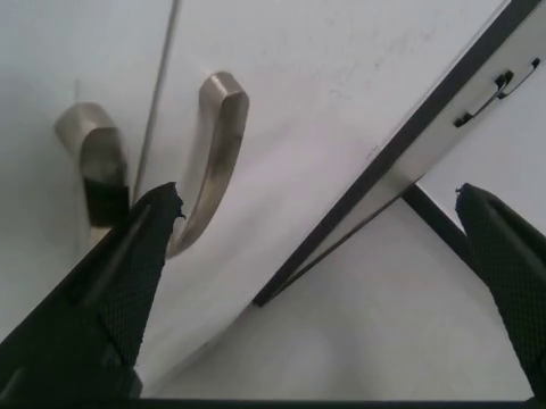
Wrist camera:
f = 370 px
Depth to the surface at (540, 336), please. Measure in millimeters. about 83mm
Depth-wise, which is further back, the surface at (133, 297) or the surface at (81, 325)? the surface at (133, 297)
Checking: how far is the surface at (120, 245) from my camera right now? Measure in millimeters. about 95mm
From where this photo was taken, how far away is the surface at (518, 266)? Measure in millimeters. about 91mm
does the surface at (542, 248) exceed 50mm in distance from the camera yes
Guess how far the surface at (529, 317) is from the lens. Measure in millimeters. about 86mm
